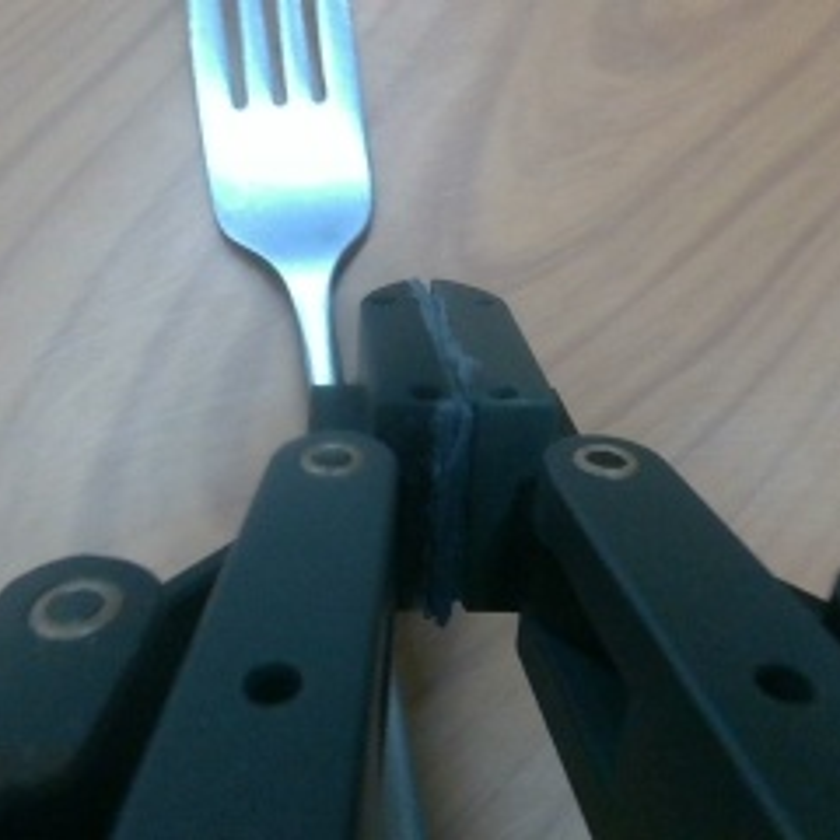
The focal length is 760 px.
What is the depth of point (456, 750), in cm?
10.7
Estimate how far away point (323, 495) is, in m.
0.073
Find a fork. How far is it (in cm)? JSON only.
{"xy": [267, 43], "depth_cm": 11.3}
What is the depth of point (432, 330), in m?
0.095
